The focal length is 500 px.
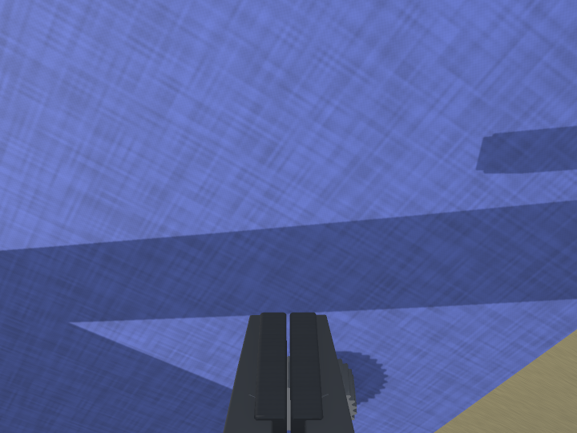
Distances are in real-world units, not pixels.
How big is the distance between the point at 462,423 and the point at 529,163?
4.567 ft

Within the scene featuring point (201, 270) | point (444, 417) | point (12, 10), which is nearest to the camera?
point (12, 10)

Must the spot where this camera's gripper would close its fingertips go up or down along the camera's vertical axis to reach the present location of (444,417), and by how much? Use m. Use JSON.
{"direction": "down", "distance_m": 0.091}

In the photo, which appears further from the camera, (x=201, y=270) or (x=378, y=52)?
(x=201, y=270)

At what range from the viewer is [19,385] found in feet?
0.986

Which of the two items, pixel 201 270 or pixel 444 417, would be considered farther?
pixel 444 417

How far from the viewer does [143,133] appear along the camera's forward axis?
0.208 meters

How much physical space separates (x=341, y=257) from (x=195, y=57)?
0.371 ft

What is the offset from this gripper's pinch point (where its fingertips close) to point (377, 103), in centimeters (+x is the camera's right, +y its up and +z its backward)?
(3.5, 7.7, -5.8)

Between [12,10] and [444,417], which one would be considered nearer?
[12,10]

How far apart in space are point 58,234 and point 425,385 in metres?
0.216

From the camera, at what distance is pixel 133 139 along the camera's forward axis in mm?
209

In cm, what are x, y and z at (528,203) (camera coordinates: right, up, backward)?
(10.6, 0.6, -22.3)

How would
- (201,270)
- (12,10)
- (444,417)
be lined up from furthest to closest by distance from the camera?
(444,417), (201,270), (12,10)

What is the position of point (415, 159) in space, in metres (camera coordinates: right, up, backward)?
(0.053, 0.024, -0.212)

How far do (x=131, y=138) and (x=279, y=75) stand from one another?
0.220ft

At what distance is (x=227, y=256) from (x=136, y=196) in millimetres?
51

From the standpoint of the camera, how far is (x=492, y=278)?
0.248 meters

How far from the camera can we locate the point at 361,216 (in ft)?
0.750

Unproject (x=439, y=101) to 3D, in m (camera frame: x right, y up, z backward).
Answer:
(0.059, 0.045, -0.198)

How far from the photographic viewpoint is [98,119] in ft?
0.672

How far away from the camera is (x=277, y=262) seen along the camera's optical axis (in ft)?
0.802

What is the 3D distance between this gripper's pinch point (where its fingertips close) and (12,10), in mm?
152

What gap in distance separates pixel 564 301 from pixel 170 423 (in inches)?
9.48

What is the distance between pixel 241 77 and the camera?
19.4cm

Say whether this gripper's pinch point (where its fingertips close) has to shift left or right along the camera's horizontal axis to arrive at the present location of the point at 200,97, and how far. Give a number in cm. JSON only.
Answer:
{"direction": "left", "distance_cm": 3.5}

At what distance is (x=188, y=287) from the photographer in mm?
255
